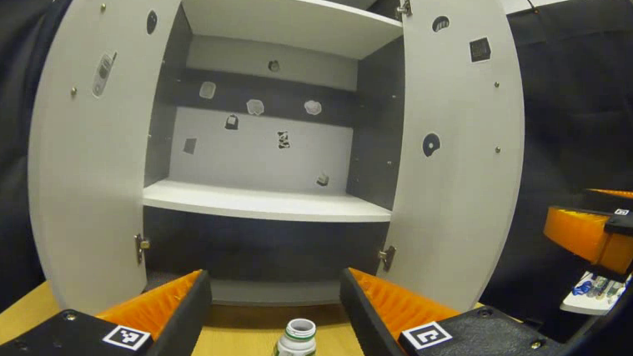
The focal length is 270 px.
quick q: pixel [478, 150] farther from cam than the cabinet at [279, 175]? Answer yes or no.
No.

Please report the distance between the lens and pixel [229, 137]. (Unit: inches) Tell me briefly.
Pixel [229, 137] appears at a camera distance of 26.7 in.

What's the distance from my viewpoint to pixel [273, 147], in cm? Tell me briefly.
From the viewpoint of this photo, pixel [273, 147] is 71.9 cm away.

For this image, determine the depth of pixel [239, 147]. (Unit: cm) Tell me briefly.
The estimated depth of pixel [239, 147] from the camera is 69.2 cm.

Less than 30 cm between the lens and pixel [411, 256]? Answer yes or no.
No.

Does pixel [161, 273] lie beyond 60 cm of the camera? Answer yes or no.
No.

